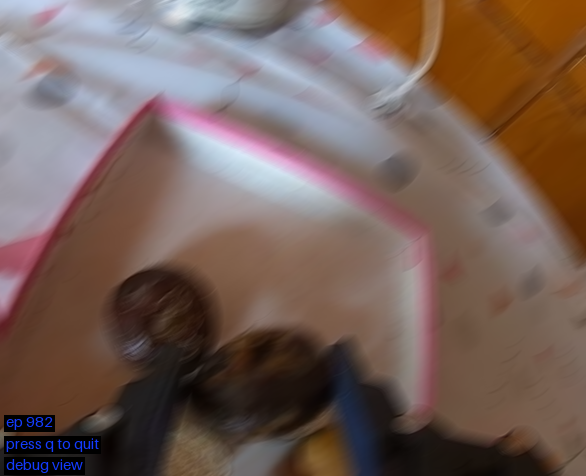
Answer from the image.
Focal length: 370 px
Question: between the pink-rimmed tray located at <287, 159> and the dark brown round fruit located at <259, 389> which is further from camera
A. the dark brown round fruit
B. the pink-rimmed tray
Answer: B. the pink-rimmed tray

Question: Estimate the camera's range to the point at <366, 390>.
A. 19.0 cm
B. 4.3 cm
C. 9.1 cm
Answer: C. 9.1 cm

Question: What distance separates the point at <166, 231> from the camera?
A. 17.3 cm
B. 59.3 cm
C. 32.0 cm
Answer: A. 17.3 cm

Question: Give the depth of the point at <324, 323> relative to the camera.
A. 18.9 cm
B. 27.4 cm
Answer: A. 18.9 cm

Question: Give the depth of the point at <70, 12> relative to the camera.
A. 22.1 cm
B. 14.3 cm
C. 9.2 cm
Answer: A. 22.1 cm

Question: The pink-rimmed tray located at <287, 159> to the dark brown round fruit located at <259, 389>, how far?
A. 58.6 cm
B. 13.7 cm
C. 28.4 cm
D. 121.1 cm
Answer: B. 13.7 cm

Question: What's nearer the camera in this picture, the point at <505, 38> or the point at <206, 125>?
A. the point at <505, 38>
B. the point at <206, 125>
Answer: B. the point at <206, 125>

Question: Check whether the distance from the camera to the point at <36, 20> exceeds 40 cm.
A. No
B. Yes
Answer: A. No

